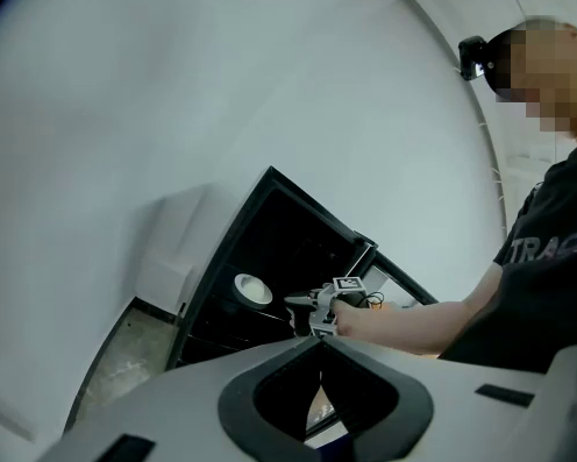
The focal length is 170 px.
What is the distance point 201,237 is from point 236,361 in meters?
0.846

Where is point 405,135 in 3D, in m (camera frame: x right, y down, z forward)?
(0.720, -0.636, 0.911)

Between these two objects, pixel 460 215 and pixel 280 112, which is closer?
pixel 280 112

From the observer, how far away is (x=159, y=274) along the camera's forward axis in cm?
75.8

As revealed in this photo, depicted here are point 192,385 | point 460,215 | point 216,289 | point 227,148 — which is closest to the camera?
point 192,385

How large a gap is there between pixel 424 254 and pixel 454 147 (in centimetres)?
95.9

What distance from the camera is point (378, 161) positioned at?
0.930 meters

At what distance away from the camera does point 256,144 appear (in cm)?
78.2

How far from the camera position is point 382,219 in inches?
41.71

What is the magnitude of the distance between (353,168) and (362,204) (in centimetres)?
22.4

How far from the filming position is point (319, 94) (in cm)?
77.0

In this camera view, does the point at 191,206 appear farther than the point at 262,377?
Yes

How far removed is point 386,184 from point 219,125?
0.972 metres

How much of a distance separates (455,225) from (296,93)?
1.715 m

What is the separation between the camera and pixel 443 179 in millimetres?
1062

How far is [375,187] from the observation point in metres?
0.981

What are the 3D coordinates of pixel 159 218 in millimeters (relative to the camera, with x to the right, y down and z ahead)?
(-589, -67, 736)

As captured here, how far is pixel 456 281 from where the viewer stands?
148.9 centimetres

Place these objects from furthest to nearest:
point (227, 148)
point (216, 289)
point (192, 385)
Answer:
point (227, 148)
point (216, 289)
point (192, 385)

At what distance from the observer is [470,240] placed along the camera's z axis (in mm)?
1328

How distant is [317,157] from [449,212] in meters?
1.312

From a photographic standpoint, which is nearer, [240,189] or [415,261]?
[240,189]

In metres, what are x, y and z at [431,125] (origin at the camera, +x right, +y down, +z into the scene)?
(0.971, -0.793, 0.914)
